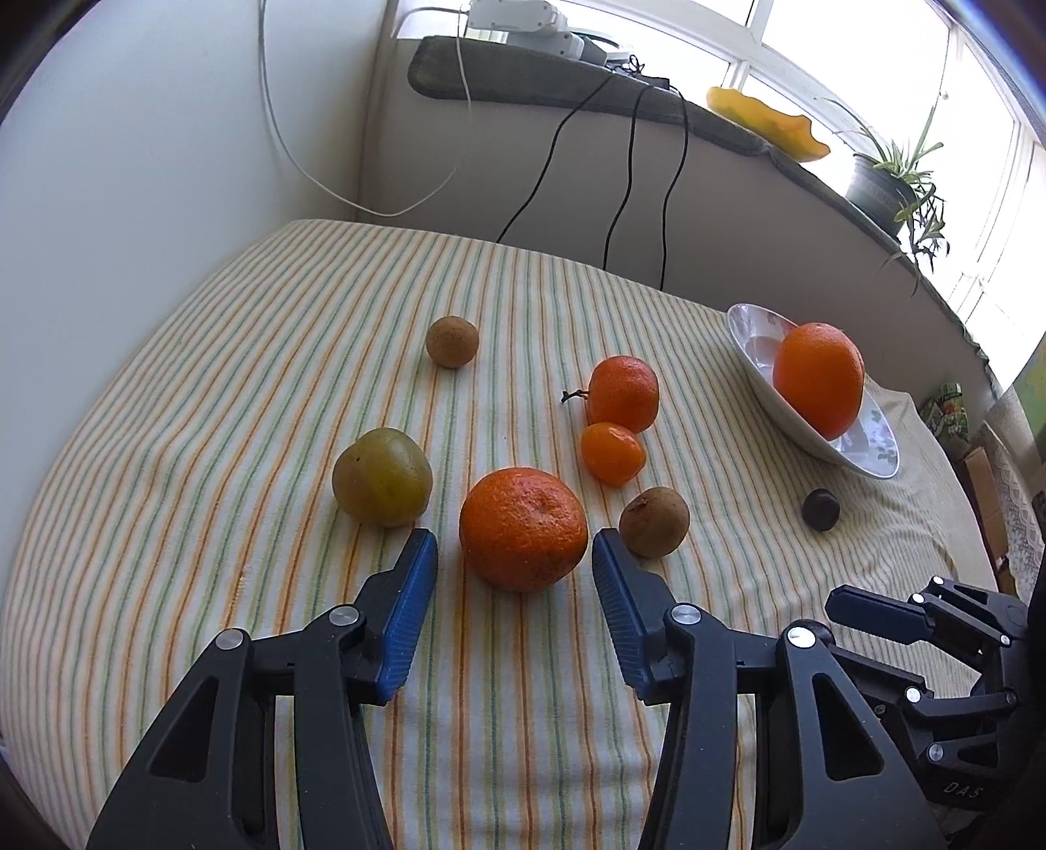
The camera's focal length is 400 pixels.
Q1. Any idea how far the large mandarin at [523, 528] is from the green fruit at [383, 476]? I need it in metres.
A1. 0.043

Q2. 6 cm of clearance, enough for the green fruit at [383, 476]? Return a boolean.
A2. True

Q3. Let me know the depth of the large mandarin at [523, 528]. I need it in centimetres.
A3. 10.6

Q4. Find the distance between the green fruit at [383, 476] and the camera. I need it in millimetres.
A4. 112

